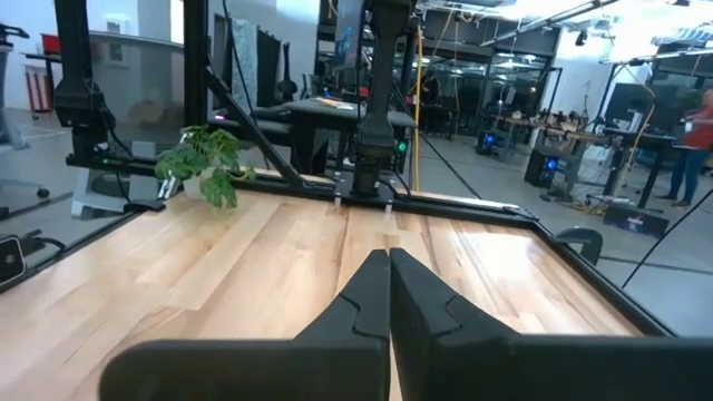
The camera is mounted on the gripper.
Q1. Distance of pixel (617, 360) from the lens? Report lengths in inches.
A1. ~1.4 inches

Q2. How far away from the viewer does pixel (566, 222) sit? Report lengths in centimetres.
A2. ~369.8 centimetres

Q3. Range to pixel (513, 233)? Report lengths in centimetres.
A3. ~74.0 centimetres

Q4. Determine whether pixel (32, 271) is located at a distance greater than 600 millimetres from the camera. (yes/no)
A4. No

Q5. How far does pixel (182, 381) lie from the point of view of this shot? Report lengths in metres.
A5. ~0.035 metres

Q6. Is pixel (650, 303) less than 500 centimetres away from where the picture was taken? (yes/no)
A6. Yes

